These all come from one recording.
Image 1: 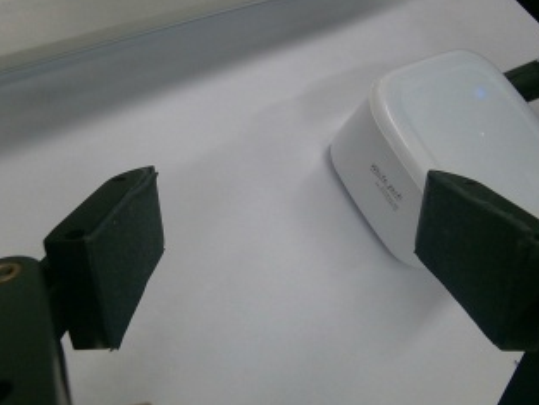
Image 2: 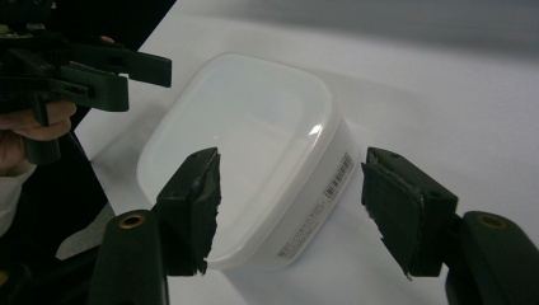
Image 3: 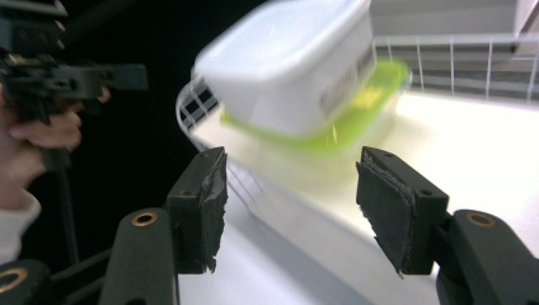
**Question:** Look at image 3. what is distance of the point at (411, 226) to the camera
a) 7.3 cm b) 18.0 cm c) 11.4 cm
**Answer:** a) 7.3 cm

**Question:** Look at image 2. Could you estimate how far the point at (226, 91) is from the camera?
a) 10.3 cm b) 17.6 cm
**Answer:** b) 17.6 cm

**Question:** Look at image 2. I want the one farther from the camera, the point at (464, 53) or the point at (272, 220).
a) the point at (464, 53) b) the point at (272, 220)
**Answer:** a) the point at (464, 53)

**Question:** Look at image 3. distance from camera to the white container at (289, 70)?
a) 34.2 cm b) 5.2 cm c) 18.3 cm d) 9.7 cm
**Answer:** c) 18.3 cm

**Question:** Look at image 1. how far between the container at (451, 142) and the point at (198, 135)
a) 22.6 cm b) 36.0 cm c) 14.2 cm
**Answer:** c) 14.2 cm

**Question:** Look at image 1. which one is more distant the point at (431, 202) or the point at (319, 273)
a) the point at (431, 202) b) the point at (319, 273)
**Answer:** b) the point at (319, 273)

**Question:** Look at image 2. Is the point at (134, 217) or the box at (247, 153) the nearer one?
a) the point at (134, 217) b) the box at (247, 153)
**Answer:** a) the point at (134, 217)

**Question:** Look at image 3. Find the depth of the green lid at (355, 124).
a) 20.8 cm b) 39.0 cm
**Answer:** a) 20.8 cm

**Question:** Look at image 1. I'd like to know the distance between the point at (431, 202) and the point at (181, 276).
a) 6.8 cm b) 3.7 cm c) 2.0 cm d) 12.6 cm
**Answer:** d) 12.6 cm

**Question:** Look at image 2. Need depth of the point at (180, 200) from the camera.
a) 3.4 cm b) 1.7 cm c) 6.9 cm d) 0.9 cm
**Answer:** c) 6.9 cm

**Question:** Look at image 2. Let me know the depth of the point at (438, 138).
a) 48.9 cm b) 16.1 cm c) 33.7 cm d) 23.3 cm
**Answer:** b) 16.1 cm

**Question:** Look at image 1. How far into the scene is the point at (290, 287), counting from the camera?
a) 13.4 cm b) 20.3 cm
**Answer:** b) 20.3 cm

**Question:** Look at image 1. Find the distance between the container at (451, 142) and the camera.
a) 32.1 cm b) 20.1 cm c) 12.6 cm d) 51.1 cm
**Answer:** b) 20.1 cm

